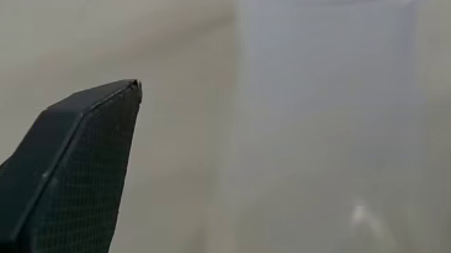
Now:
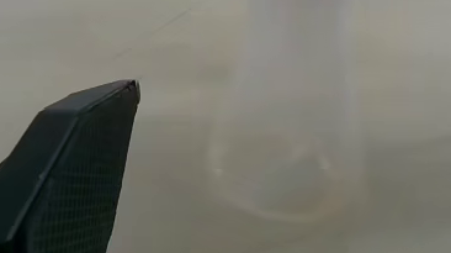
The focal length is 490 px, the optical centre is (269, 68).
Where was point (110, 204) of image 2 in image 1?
on the gripper
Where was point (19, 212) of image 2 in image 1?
on the gripper
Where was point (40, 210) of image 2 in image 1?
on the gripper
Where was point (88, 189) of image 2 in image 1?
on the gripper
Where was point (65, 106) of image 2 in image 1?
on the gripper
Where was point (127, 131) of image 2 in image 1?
on the gripper
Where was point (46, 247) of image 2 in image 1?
on the gripper
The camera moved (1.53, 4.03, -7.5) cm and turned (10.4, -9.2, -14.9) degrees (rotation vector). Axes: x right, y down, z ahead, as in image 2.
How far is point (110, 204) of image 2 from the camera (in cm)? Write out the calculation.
Same point in image 1: it moves with the camera, so can't triangulate
Estimated depth ≈ 8.3 cm
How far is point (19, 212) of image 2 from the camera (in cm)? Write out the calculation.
Same point in image 1: it moves with the camera, so can't triangulate
Estimated depth ≈ 5.8 cm
